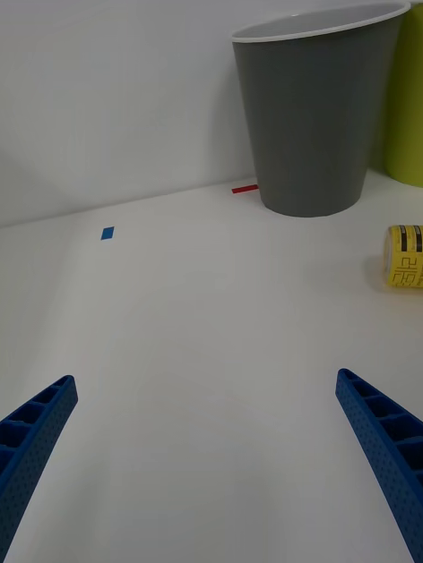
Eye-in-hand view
The point at 229,527: less than 12 centimetres from camera?
No
Which is nearer to us in this shot, the gray bin near 310,121 or the point at 86,377? Reply in plain English.
The point at 86,377 is the nearer one.
How far away from the viewer does the point at 80,472 sit? Reply in plain English.
Depth: 27.4 centimetres.
